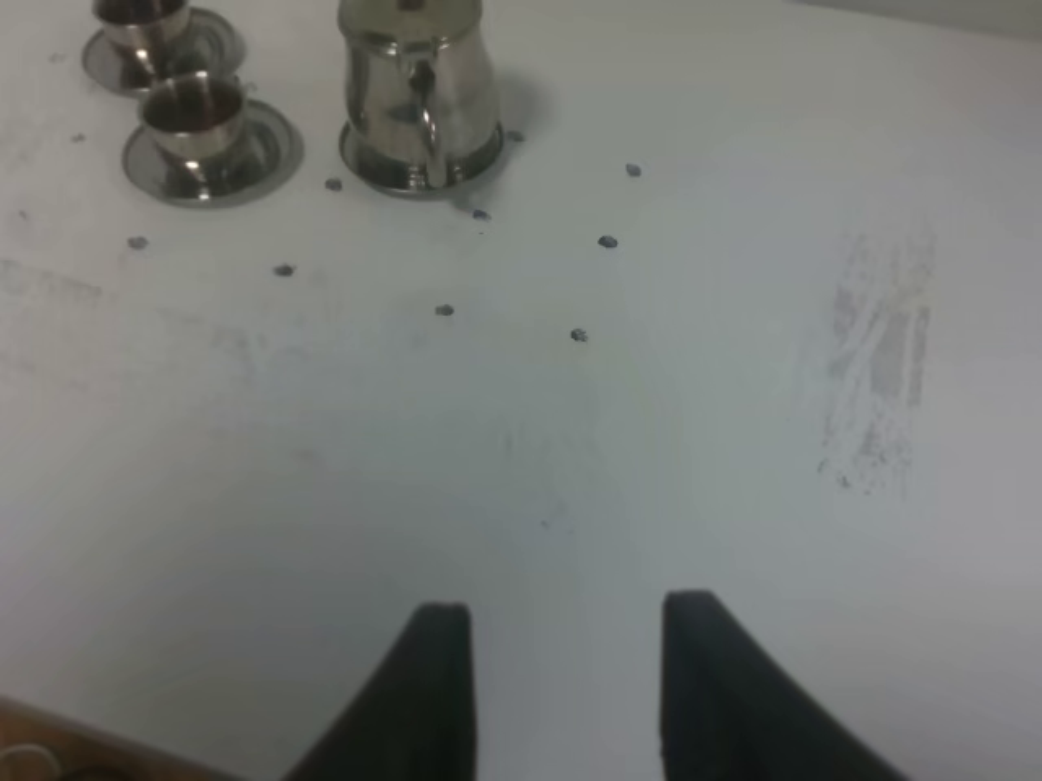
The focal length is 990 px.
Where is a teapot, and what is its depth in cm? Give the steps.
Location: (415, 88)
Endpoints: (345, 98), (498, 96)
Apparent span = √((498 - 345)² + (98 - 96)²) = 153 px
Actual span ≈ 8.5 cm
Depth = focal length · actual span / apparent span = 990 · 8.5 / 153 = 55.0 cm
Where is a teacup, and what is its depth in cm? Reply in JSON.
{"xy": [191, 111], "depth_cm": 53.8}
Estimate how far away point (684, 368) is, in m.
0.480
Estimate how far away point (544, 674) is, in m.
0.382
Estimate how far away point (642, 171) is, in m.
0.573
